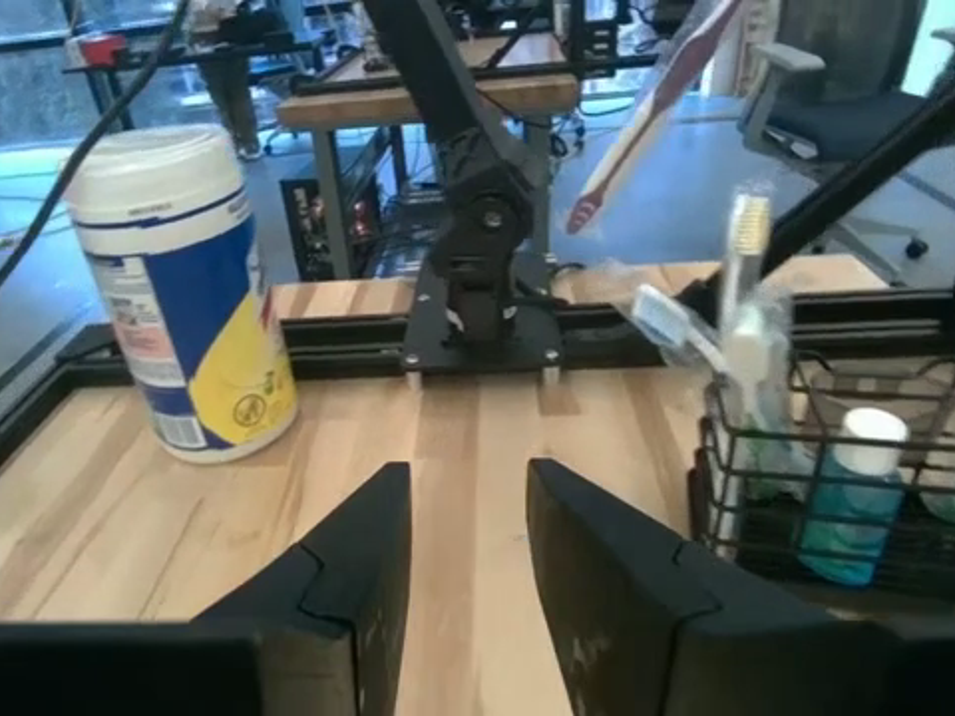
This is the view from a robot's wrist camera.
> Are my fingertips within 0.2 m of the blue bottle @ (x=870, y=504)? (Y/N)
N
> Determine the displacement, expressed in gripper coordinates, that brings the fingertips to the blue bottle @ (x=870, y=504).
In gripper coordinates, the offset from the fingertips to the blue bottle @ (x=870, y=504) is 7.5 in to the right, 3.9 in down and 5.8 in forward.
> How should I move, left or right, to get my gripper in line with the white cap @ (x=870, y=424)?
To center on the white cap @ (x=870, y=424), the arm must translate right.
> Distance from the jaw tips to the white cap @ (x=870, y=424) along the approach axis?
The gripper's remaining advance to be level with the white cap @ (x=870, y=424) is 5.9 in.
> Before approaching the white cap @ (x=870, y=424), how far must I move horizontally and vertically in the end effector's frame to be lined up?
The in-plane displacement from the gripper axis to the white cap @ (x=870, y=424) amounts to 7.2 in to the right and 2.4 in down.
